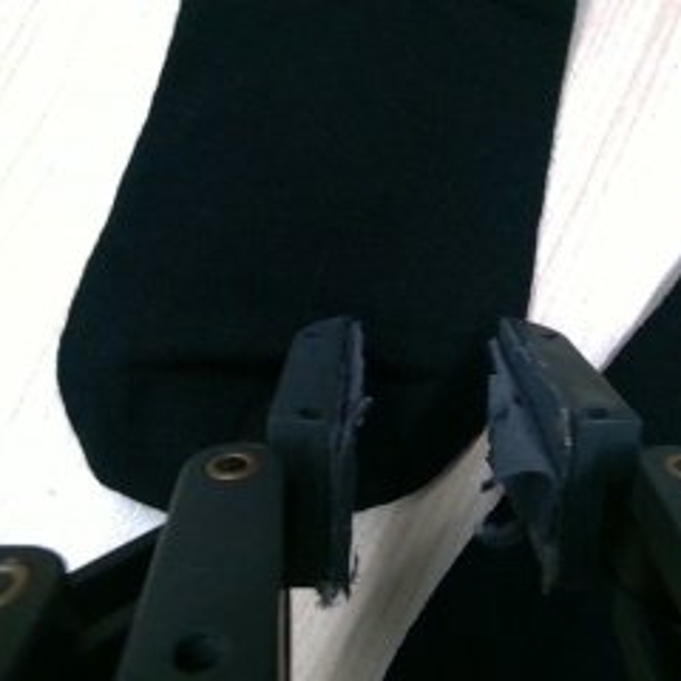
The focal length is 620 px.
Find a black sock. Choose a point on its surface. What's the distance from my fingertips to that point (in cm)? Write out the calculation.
Where the fingertips would meet: at (424, 381), depth ~ 11.4 cm
Black sock: at (333, 191), depth ~ 10.8 cm
Ahead = object depth - fingertip depth = 10.8 - 11.4 = -0.6 cm
Right of the fingertips ~ -1.6 cm
Down from the fingertips ~ -3.4 cm
Distance = sqrt(ahead**2 + right**2 + down**2) = sqrt((-0.6)**2 + (-1.6)**2 + (-3.4)**2) = 3.8 cm
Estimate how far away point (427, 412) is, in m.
0.099
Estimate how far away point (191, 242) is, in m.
0.107
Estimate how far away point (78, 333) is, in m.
0.120
